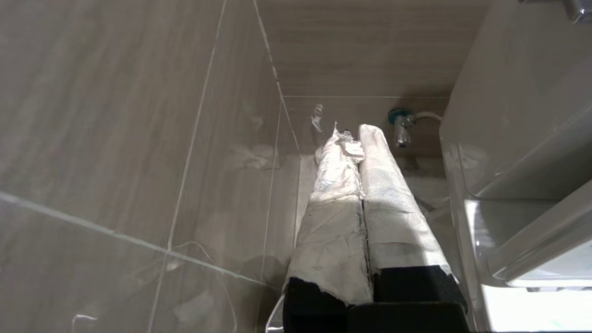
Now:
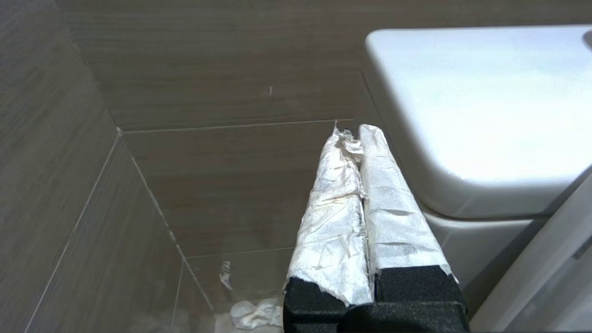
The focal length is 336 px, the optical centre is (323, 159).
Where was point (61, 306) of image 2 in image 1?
[214, 99]
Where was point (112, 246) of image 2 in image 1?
[239, 61]
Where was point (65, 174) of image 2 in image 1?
out of view
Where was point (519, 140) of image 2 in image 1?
out of view
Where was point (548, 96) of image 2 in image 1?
out of view
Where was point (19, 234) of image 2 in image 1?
[187, 18]
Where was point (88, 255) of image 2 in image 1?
[226, 61]
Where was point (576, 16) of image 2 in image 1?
out of view
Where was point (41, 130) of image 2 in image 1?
out of view
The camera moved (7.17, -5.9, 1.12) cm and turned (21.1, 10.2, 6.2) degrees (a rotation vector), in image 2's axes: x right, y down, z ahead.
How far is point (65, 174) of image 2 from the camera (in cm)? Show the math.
In image 1: out of view, so can't triangulate
Depth by eye ≈ 32.9 cm
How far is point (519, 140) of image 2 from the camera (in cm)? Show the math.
In image 1: out of view, so can't triangulate
Depth by eye ≈ 19.9 cm
